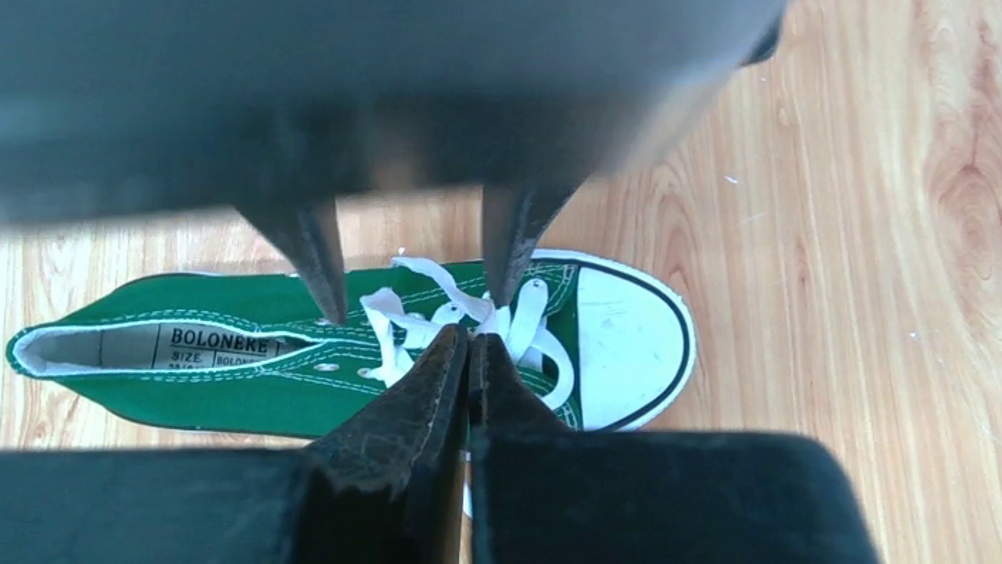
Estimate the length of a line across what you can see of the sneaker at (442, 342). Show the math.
Physical span: about 25.4 cm
Opposite edges: (7, 353), (693, 337)
Span in the image = sqrt((693 - 7)^2 + (353 - 337)^2) = 686 px
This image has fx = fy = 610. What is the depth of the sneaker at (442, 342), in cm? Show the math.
Distance = focal length * physical span / span in the image = 610 * 25.4 / 686 = 22.6 cm
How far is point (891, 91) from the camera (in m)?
0.336
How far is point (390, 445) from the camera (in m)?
0.080
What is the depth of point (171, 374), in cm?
22.1
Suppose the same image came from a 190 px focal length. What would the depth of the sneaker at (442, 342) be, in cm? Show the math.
Distance = focal length * physical span / span in the image = 190 * 25.4 / 686 = 7.0 cm
